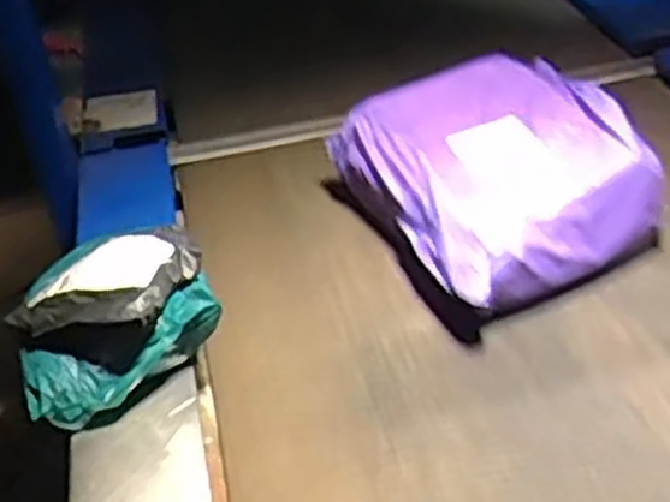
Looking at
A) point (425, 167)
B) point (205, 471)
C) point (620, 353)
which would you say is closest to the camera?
point (205, 471)

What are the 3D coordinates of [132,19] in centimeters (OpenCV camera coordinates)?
(-34.4, -39.5, 160.4)

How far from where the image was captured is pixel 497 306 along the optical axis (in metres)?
0.827

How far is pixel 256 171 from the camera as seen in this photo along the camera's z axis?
1114mm

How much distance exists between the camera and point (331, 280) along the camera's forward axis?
3.112 feet

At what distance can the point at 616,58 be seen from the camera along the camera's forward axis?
1.241 meters

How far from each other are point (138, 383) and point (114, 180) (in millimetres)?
422

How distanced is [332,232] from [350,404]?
0.268 m

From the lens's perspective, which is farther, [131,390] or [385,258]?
[385,258]

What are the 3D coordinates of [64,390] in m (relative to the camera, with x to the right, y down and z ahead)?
(-0.225, 0.116, 0.778)

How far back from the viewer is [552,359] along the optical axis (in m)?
0.819

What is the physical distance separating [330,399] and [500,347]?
15.4 cm

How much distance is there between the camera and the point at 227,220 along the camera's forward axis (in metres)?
1.075

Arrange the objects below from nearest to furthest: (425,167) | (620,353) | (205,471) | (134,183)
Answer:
(205,471), (620,353), (425,167), (134,183)

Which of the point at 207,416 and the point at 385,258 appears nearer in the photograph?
the point at 207,416

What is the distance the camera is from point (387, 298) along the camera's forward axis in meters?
0.928

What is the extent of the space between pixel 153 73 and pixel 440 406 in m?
1.036

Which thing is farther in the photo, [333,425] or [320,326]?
[320,326]

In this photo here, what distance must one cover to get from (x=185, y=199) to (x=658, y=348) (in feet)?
1.845

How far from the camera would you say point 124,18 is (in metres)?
1.611

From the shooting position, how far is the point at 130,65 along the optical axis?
1654mm

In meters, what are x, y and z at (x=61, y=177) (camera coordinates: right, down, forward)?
(-0.318, -0.086, 1.093)

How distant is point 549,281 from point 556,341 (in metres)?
0.058
